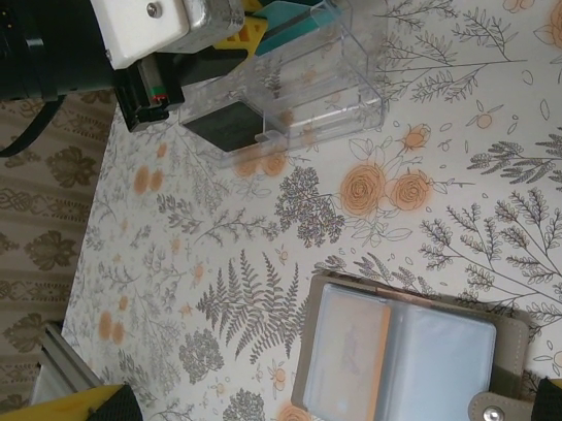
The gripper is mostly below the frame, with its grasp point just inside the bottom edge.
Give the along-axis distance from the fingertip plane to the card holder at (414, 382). The card holder at (414, 382): 121mm.
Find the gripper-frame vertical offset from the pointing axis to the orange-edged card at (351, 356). It's 115mm down in the gripper's frame.
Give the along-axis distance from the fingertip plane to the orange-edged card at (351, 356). The orange-edged card at (351, 356): 152mm.
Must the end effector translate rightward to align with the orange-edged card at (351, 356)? Yes
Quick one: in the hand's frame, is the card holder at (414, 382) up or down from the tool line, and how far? It's 110mm down in the gripper's frame.
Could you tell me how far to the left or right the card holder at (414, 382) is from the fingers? 50mm right, approximately.
